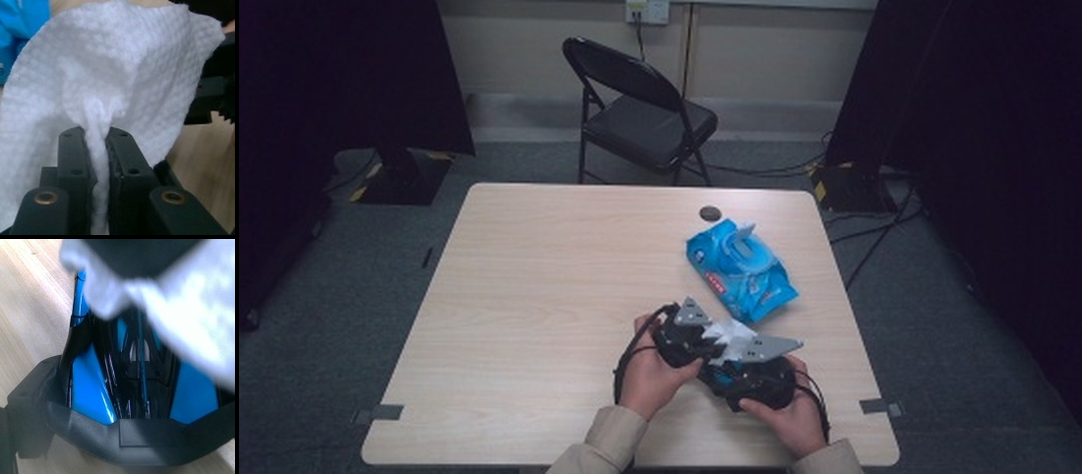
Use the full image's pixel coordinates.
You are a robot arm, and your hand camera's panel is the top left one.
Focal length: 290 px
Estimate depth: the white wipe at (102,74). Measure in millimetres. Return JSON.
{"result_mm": 88}

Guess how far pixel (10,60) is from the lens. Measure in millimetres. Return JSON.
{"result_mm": 176}

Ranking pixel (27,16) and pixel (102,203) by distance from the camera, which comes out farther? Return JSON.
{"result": "pixel (27,16)"}

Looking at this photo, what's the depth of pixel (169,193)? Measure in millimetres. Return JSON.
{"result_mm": 64}

